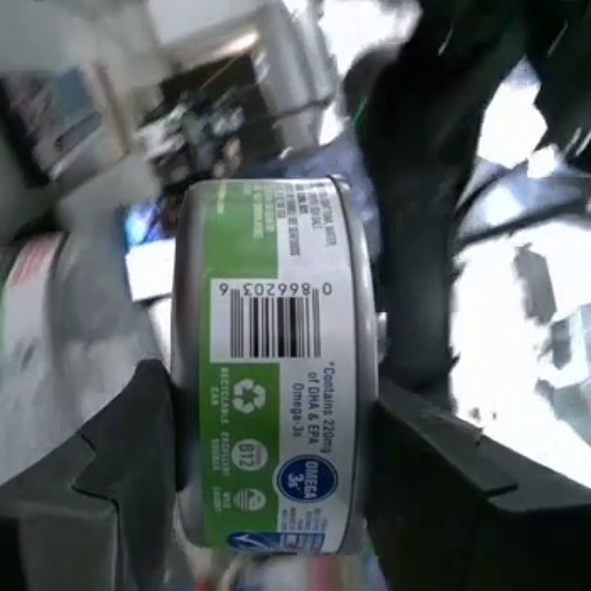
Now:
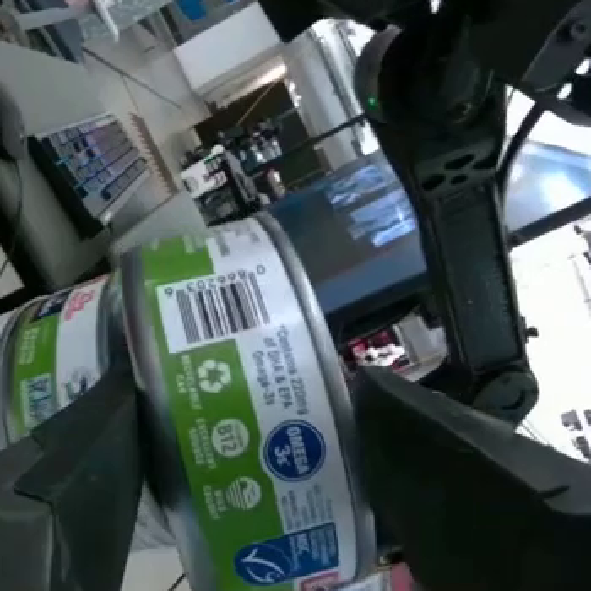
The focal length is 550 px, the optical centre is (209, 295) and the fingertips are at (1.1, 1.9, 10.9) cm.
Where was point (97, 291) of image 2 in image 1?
[47, 259]
